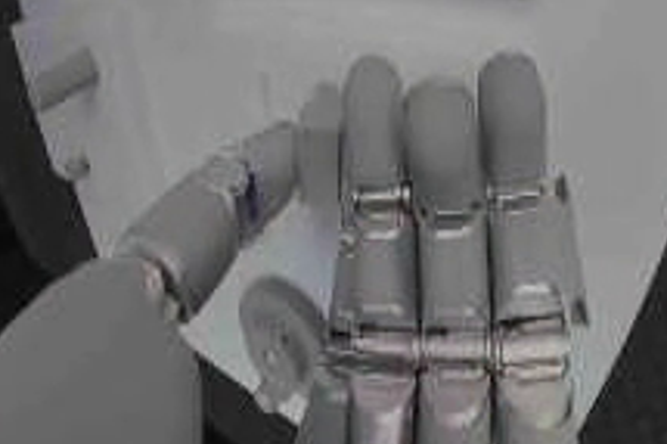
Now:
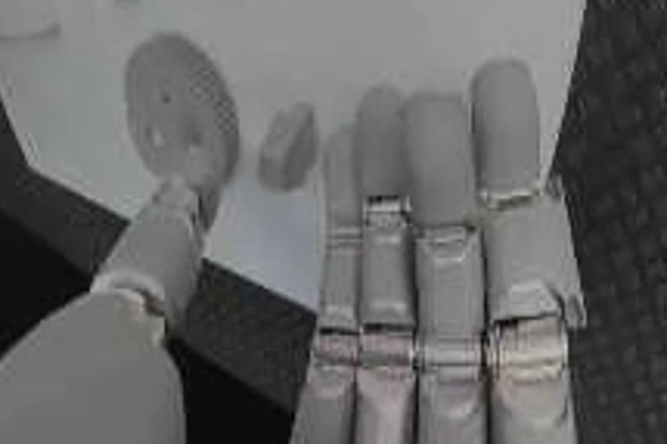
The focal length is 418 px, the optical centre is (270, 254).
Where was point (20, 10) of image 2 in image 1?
[132, 198]
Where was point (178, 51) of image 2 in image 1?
[299, 308]
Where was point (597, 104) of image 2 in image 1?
[604, 418]
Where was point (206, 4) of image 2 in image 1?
[327, 281]
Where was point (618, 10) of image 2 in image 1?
[629, 375]
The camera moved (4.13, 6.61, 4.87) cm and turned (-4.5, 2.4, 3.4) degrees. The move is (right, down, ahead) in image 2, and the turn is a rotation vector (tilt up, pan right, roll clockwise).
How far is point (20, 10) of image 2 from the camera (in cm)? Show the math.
Match in image 1: (132, 198)
Lens distortion: too large to triangulate
Depth by eye ≈ 19.2 cm
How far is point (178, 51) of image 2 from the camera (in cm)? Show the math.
Match in image 1: (299, 308)
Lens distortion: too large to triangulate
Depth by eye ≈ 15.0 cm
